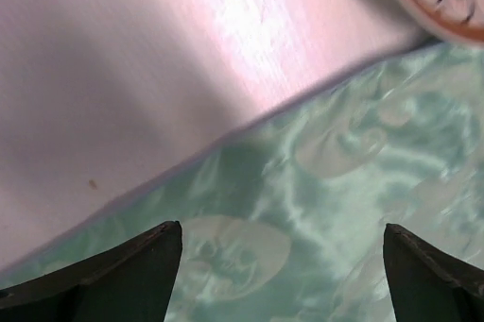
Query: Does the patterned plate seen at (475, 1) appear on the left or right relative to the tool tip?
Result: right
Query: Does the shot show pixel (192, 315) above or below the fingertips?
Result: below
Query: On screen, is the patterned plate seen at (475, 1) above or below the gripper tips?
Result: above
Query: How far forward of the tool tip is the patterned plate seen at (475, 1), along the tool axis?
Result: roughly 0.157 m
